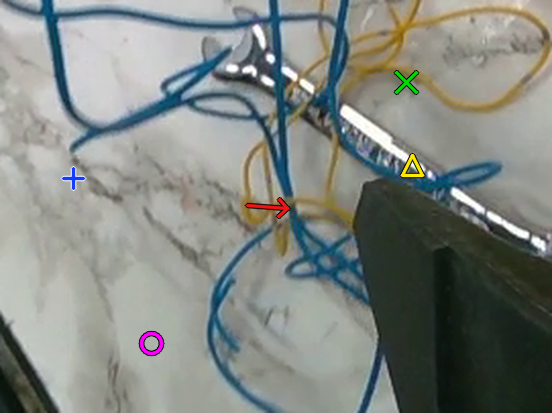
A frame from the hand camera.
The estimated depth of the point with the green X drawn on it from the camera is 232 mm.
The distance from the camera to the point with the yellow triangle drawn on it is 228 mm.
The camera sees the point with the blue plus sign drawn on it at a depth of 294 mm.
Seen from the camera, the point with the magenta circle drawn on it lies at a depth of 270 mm.
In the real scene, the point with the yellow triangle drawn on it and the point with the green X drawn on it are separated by 24 mm, point to point.
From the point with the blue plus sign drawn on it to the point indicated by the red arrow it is 91 mm.
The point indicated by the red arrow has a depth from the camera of 248 mm.
